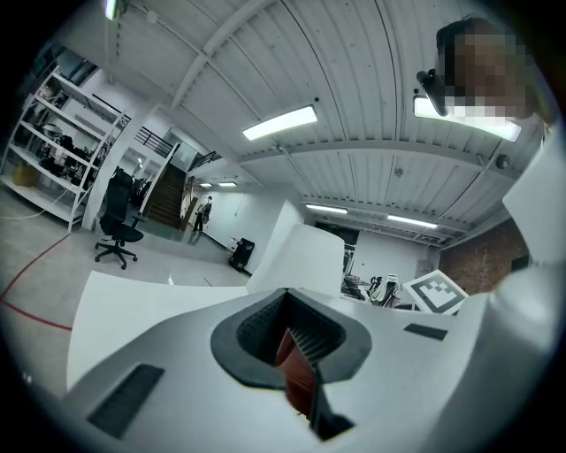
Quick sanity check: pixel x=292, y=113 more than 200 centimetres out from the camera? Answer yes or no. No.
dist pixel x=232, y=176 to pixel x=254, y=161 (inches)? ~80.1 inches
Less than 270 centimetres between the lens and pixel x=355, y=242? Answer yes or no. No.
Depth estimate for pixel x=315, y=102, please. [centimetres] Maybe 137.0 centimetres.
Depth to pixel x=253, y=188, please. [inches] About 177.2 inches from the camera.
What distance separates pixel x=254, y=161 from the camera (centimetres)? Estimated at 293.9 centimetres.
